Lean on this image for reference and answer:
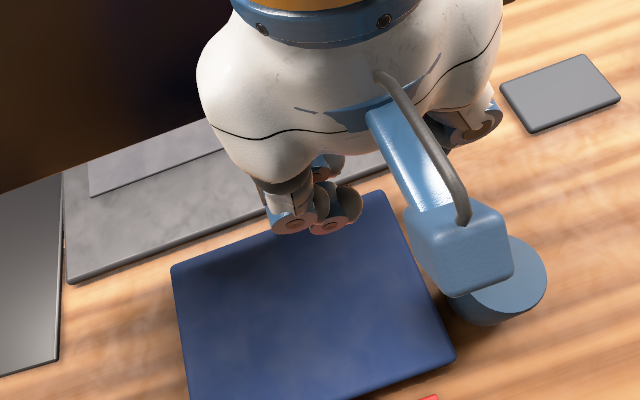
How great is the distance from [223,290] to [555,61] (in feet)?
1.872

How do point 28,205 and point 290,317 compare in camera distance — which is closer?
point 290,317

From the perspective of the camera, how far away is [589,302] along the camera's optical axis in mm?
445

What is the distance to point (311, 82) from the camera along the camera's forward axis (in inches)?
4.23

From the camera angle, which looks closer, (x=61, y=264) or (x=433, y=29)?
(x=433, y=29)

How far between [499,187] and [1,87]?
51.5 centimetres

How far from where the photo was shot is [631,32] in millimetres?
574

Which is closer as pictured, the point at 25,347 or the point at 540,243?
the point at 540,243

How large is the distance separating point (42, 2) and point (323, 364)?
39.4 centimetres

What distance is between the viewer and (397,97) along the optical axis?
0.095m

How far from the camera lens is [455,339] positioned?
0.453 meters

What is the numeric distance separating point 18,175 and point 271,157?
0.321 m

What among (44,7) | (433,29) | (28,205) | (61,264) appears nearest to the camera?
(433,29)

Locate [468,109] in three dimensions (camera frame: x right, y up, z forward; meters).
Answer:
(0.063, 0.038, 0.166)

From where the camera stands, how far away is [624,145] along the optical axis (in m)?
0.510

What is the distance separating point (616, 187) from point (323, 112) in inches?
20.74

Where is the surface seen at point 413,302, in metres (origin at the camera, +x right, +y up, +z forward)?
(0.106, -0.116, 0.443)

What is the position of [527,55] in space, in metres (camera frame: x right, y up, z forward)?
(0.312, 0.217, 0.588)

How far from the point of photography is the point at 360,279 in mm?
463

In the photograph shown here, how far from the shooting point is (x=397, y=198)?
1.747 feet

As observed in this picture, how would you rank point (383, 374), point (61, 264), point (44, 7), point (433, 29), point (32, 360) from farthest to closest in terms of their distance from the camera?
1. point (61, 264)
2. point (32, 360)
3. point (383, 374)
4. point (44, 7)
5. point (433, 29)

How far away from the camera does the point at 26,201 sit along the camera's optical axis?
2.051ft

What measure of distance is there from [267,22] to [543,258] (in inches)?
19.09
